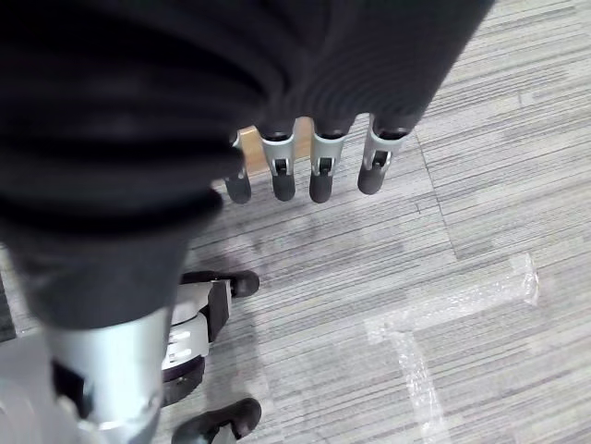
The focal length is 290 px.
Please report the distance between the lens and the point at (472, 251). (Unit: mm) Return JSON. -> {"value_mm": 630}
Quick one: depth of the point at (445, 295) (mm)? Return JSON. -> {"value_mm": 627}
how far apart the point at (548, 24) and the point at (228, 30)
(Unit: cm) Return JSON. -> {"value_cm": 95.3}
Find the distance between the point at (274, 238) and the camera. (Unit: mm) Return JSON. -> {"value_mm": 654}
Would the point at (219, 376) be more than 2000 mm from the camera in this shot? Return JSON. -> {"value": false}
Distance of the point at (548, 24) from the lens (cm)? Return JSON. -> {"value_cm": 64.0}
